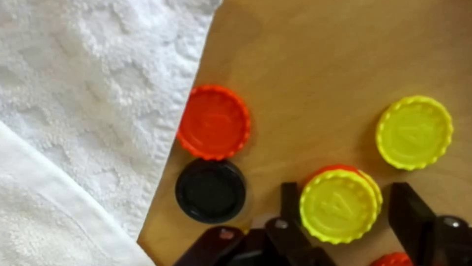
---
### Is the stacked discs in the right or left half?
Right

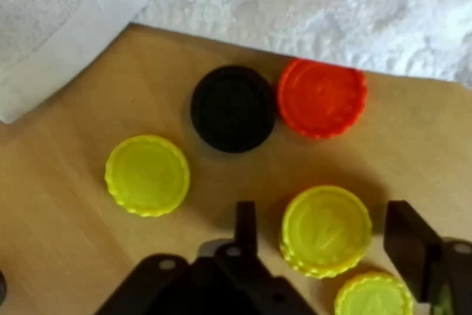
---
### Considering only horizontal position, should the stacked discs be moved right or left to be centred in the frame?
Left

